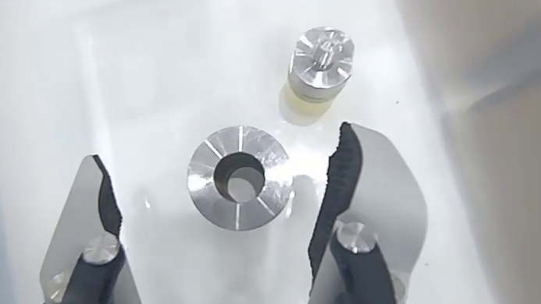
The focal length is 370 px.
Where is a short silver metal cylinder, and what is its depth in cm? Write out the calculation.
Location: (237, 170)
Edges: (187, 178), (292, 178)
Apparent span = 292 − 187 = 105 px
True span ≈ 3.8 cm
Depth = focal length × true span ÷ apparent span = 370 × 3.8 ÷ 105 = 13.4 cm
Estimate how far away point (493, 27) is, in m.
0.13
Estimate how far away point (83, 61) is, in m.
0.20
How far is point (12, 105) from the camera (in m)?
0.15
